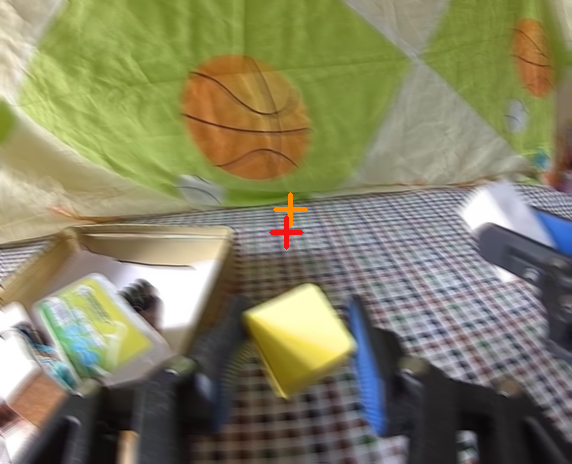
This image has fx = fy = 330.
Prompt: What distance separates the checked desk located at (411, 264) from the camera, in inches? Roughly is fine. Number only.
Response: 12

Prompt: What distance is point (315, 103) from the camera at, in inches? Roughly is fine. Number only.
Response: 15

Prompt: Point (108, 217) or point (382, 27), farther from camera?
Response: point (108, 217)

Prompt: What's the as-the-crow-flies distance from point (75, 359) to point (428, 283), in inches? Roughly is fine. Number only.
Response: 11

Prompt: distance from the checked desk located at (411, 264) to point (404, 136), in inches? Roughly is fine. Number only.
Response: 8

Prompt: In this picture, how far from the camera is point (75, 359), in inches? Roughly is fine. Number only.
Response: 5

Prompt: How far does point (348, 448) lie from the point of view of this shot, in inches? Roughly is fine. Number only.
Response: 6

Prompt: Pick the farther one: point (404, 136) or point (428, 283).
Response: point (404, 136)

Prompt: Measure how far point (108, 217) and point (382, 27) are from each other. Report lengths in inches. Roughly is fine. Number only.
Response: 18

